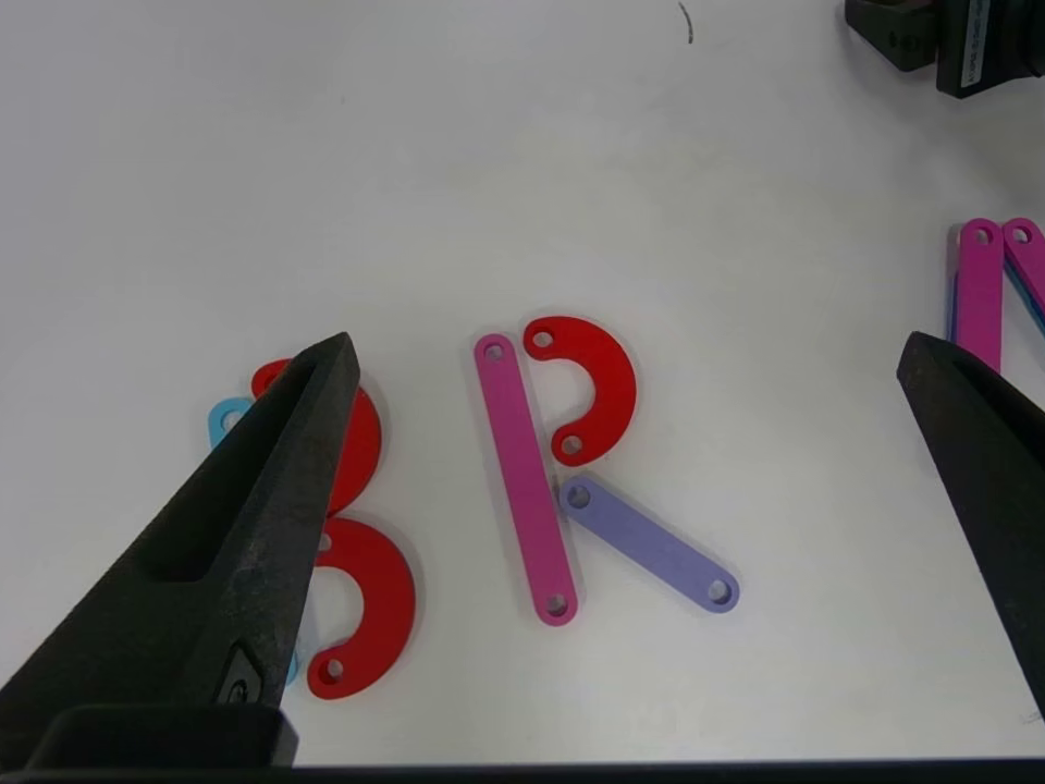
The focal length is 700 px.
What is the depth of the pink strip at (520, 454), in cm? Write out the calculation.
Actual size ≈ 13.0 cm
Edge pixels: (492, 334), (561, 624)
Size in the image = √((561 - 492)² + (624 - 334)²) = 298 px
Depth = focal length · actual size / size in the image = 700 · 13.0 / 298 = 30.5 cm
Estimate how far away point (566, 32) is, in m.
0.373
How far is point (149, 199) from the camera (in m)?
0.339
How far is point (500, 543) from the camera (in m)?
0.301
